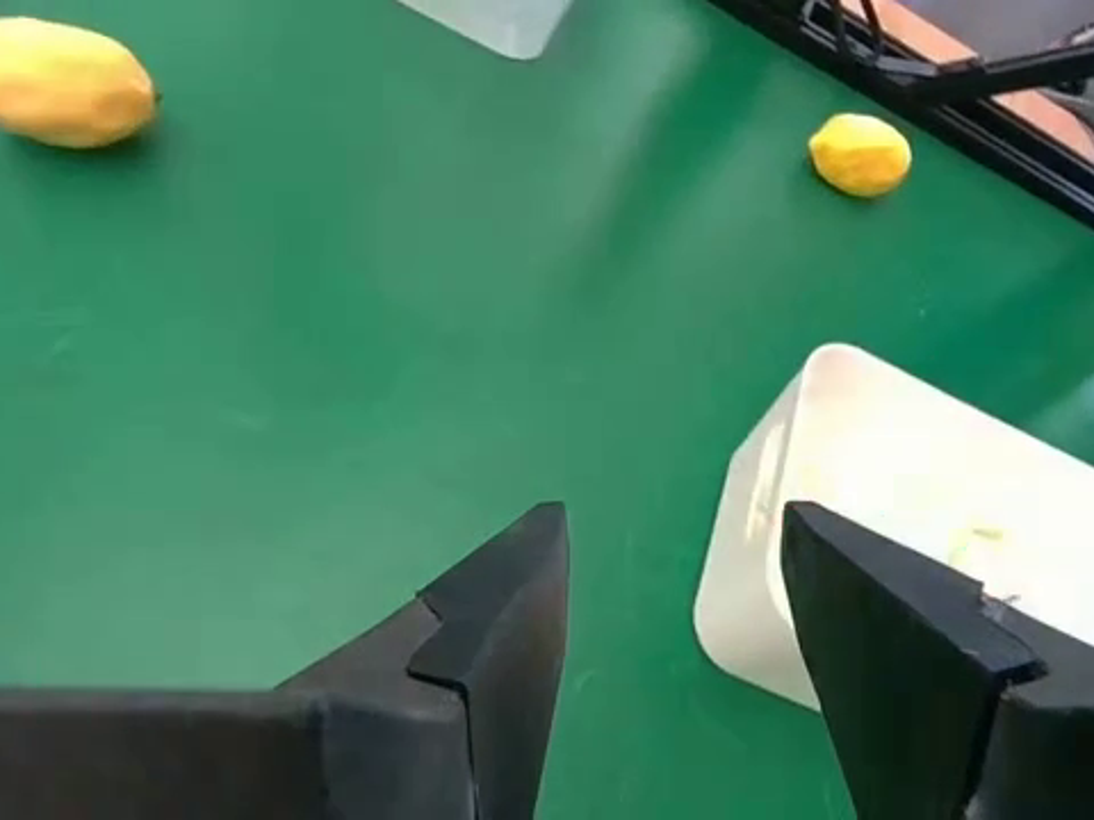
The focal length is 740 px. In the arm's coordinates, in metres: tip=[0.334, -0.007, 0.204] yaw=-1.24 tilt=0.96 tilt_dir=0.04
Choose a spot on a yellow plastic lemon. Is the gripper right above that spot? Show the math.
Yellow plastic lemon: at (51, 78)
Going straight down, the gripper lands at: (430, 739)
Error right in the image ≈ -0.189 m
Error up in the image ≈ 0.230 m
Image right, in the arm's axes = (cos(yaw), sin(yaw)) = (cos(-1.24), sin(-1.24)) = (0.325, -0.946)
Image up, in the arm's axes = (-sin(yaw), cos(yaw)) = (0.946, 0.325)
Move = error right · image right + error up · image up = -0.189 · (0.325, -0.946) + 0.230 · (0.946, 0.325) = (0.156, 0.254) m
Goal = tip + move = (0.334, -0.007) + (0.156, 0.254) = (0.490, 0.247) m
Distance to move = √(0.156² + 0.254²) = 0.298 m
Lined up (within 0.02 m)? 0.298 ≥ 0.02, so no
